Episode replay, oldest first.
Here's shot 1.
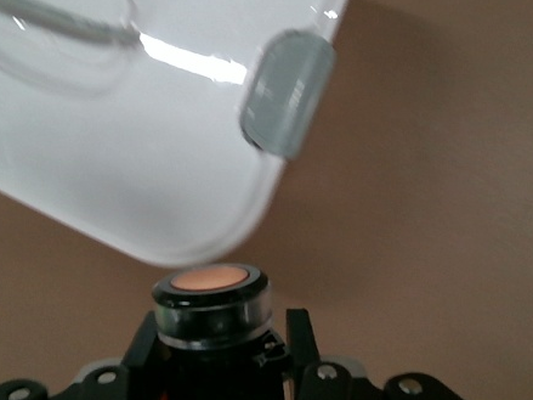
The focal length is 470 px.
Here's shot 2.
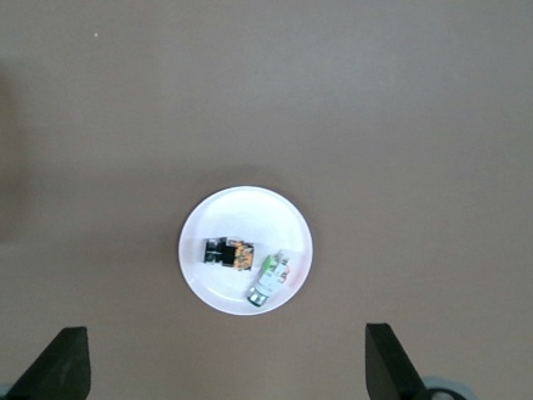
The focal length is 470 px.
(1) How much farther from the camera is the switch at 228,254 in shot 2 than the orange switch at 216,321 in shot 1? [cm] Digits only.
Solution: 51.3
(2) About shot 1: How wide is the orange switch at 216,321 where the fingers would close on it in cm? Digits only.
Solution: 3.3
